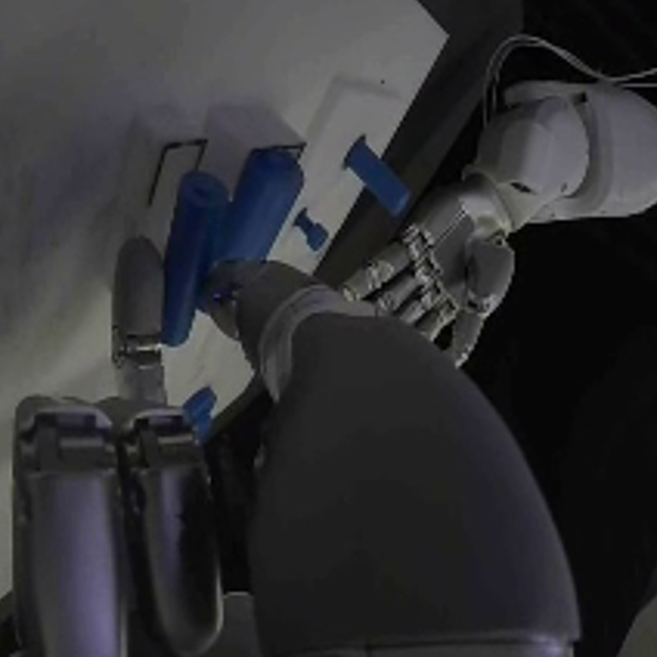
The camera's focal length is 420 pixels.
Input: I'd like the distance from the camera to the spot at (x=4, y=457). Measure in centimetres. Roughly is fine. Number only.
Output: 15
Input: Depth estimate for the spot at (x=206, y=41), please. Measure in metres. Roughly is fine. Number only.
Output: 0.12
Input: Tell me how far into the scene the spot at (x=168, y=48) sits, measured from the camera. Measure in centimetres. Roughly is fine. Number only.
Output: 11
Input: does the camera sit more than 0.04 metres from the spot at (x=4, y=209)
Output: yes
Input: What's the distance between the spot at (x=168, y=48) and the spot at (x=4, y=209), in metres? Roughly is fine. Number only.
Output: 0.06
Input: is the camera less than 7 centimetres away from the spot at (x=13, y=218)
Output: no
